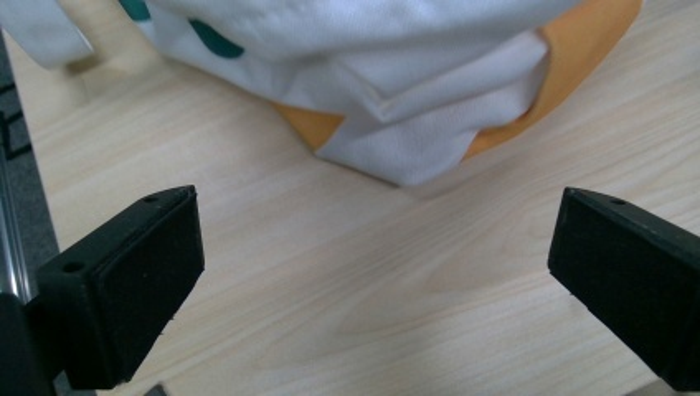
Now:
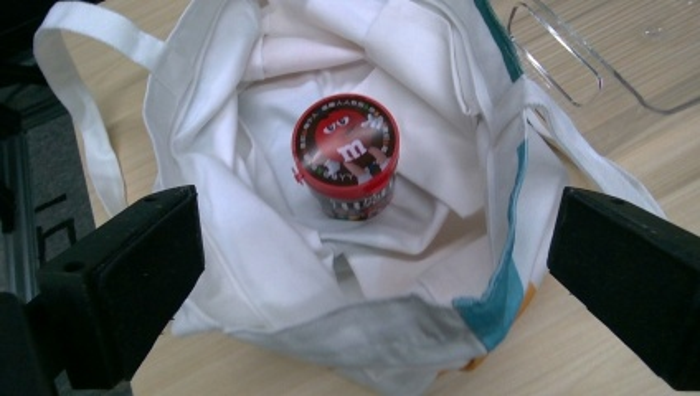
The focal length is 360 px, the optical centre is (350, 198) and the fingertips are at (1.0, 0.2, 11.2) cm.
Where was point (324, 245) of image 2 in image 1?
out of view
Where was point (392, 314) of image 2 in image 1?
out of view
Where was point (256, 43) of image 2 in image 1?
out of view
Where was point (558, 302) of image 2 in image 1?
[647, 72]
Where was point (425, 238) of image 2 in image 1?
out of view
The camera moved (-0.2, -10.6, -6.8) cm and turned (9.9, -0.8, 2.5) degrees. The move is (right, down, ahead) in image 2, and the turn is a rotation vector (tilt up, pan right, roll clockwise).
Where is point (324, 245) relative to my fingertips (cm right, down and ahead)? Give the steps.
In image 1: out of view, so can't triangulate
Estimated depth ≈ 22.2 cm
Right of the camera = (x - centre x) * depth / focal length = (324 - 350) * 22.2 / 360 = -1.6 cm
Down from the camera = (y - centre y) * depth / focal length = (245 - 198) * 22.2 / 360 = 2.9 cm
From the fingertips = (right, down, depth) - fingertips = (-1.6, 2.9, 22.2) - (1.0, 0.2, 11.2) = (-2.6, 2.7, 11.0) cm
Would closing now pinch that exact spot? no
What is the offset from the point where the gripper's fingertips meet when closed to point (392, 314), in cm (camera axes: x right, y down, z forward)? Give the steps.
In image 1: out of view, so can't triangulate
Estimated depth ≈ 15.3 cm
Right of the camera = (x - centre x) * depth / focal length = (392 - 350) * 15.3 / 360 = 1.8 cm
Down from the camera = (y - centre y) * depth / focal length = (314 - 198) * 15.3 / 360 = 4.9 cm
From the fingertips = (right, down, depth) - fingertips = (1.8, 4.9, 15.3) - (1.0, 0.2, 11.2) = (0.8, 4.7, 4.1) cm
Would closing now pinch that exact spot? no
